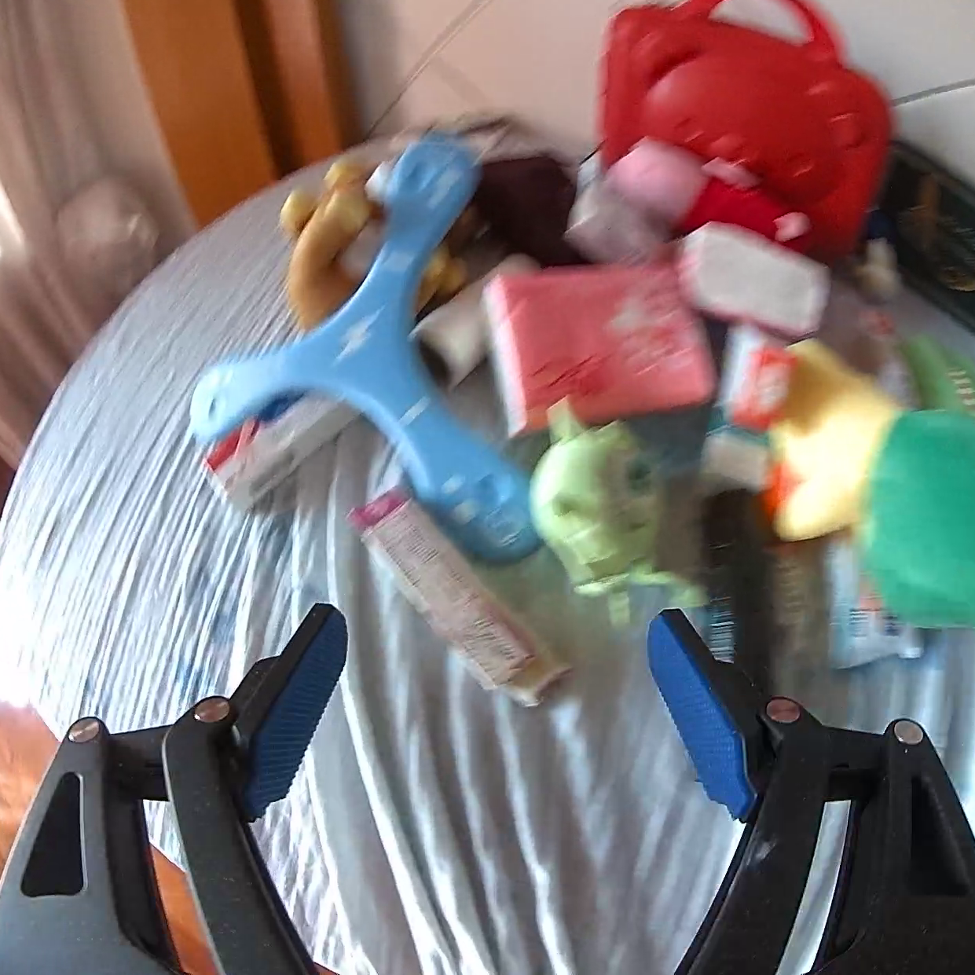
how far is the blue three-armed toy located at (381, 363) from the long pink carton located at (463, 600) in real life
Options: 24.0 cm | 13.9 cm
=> 13.9 cm
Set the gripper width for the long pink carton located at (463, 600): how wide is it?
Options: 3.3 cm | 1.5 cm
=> 3.3 cm
